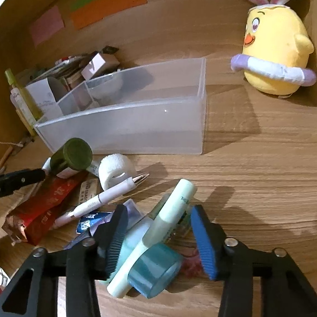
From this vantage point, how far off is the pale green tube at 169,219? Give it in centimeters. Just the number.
11.6
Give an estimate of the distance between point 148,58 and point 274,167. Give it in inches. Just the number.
14.7
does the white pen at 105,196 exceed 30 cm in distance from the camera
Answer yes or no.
no
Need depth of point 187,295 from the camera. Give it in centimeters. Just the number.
9.5
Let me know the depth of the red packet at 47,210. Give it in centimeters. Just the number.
15.6
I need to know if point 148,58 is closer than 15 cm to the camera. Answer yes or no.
no
